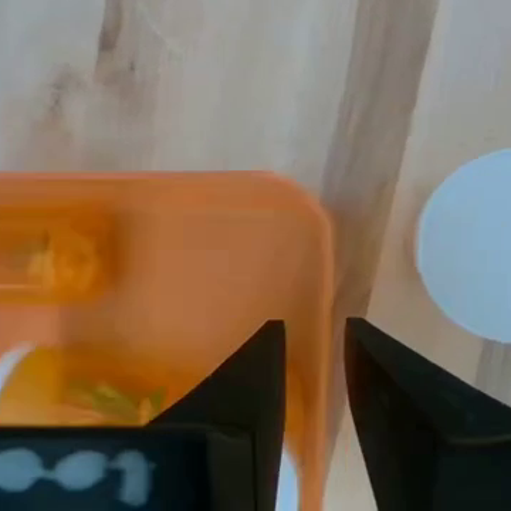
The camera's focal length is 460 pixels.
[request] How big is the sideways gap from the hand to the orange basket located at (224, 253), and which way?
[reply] left: 1.2 inches
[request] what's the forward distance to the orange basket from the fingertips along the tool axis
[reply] ~3.2 inches
